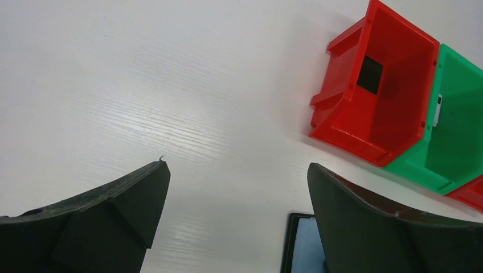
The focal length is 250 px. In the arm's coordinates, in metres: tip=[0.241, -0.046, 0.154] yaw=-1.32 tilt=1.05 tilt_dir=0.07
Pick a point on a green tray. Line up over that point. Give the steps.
Green tray: pixel (441, 162)
Going straight down, the gripper lands at: (203, 168)
Error right in the image ≈ 0.363 m
Error up in the image ≈ 0.013 m
Image right, in the arm's axes = (cos(yaw), sin(yaw)) = (cos(-1.32), sin(-1.32)) = (0.248, -0.969)
Image up, in the arm's axes = (-sin(yaw), cos(yaw)) = (0.969, 0.248)
Move = error right × image right + error up × image up = 0.363 × (0.248, -0.969) + 0.013 × (0.969, 0.248) = (0.103, -0.349) m
Target = tip + move = (0.241, -0.046) + (0.103, -0.349) = (0.344, -0.395) m
Distance to move = √(0.103² + (-0.349)²) = 0.364 m
Lined up already (within 0.02 m)? 0.364 ≥ 0.02, so no
